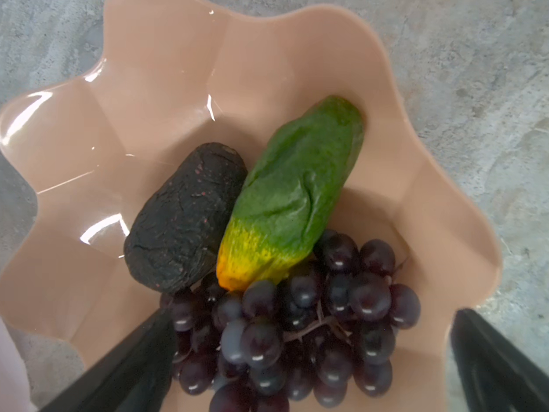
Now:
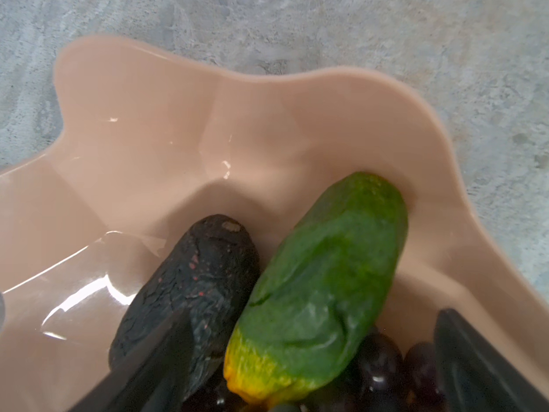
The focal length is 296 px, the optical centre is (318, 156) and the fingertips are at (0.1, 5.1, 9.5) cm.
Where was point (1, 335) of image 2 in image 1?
[32, 230]
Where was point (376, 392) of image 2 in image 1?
[336, 273]
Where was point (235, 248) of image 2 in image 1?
[232, 164]
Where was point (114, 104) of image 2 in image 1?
[145, 37]
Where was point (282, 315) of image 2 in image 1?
[266, 187]
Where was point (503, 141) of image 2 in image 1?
[448, 94]
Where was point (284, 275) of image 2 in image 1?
[270, 156]
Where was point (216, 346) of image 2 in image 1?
[212, 241]
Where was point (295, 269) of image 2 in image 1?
[278, 151]
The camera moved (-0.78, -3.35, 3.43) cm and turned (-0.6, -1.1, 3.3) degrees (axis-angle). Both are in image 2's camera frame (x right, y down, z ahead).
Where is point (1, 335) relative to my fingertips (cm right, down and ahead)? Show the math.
Match in image 1: (32, 230)
Lens distortion: small
Without the rotation = (32, 230) rotated by (0.6, 1.1, -3.3) degrees = (48, 241)
Disparity in y = 241 - 335 = -94 px
Pixels from centre = 241 - 156 = 85 px
Depth = (focal length * move down - pixels from centre * move ahead) / disparity = (296 * (-3.35) - 85 * 3.43) / (-94) = (-991.6 - 291.55) / (-94) = -1283.15 / (-94) = 13.7 cm
Right of the camera ~ -14.7 cm
Down from the camera ~ 7.8 cm
Offset = (right, down, depth) - fingertips = (-14.7, 7.8, 13.7) - (0.1, 5.1, 9.5) = (-14.8, 2.7, 4.2) cm
If I closed now, would that point be between the fingertips? no
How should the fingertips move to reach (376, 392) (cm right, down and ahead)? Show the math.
Match in image 1: (336, 273)
Lens distortion: small
Without the rotation = (336, 273) rotated by (0.6, 1.1, -3.3) degrees = (348, 268)
Disparity in y = 268 - 392 = -124 px
Pixels from centre = 268 - 156 = 112 px
Depth = (focal length * move down - pixels from centre * move ahead) / disparity = (296 * (-3.35) - 112 * 3.43) / (-124) = (-991.6 - 384.16) / (-124) = -1375.76 / (-124) = 11.1 cm
Right of the camera ~ 2.2 cm
Down from the camera ~ 8.3 cm
Offset = (right, down, depth) - fingertips = (2.2, 8.3, 11.1) - (0.1, 5.1, 9.5) = (2.1, 3.2, 1.6) cm
If I closed now, would that point be between the fingertips? no
